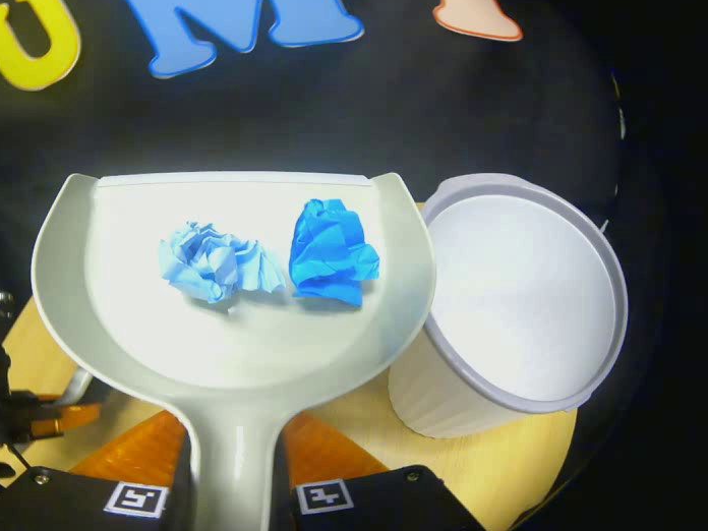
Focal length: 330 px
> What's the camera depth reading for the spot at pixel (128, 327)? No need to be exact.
About 0.14 m
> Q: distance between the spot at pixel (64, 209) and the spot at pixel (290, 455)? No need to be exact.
About 0.19 m
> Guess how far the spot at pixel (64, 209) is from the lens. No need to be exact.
About 0.13 m
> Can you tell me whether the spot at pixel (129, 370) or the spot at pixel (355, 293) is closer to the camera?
The spot at pixel (129, 370)
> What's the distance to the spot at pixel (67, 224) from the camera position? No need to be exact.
About 0.13 m
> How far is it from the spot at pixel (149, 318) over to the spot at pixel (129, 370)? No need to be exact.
About 0.04 m
